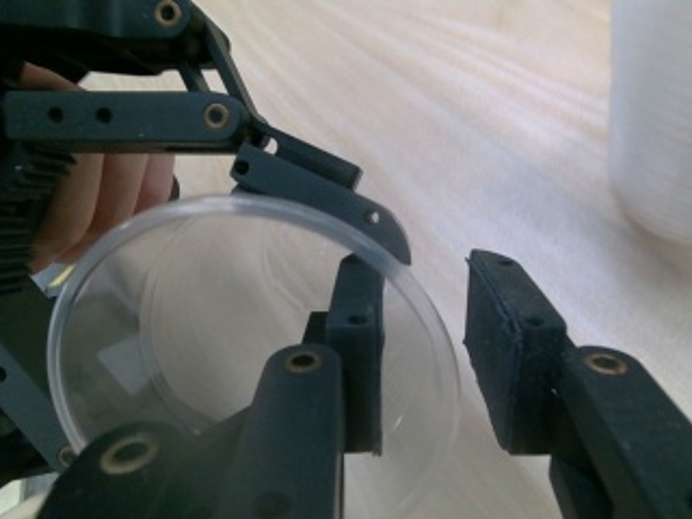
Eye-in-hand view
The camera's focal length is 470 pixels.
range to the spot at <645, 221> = 15.7 cm
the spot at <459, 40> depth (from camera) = 23.6 cm
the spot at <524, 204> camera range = 18.4 cm
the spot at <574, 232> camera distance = 17.0 cm
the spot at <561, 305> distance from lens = 16.2 cm
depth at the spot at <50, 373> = 9.2 cm
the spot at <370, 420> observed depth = 7.4 cm
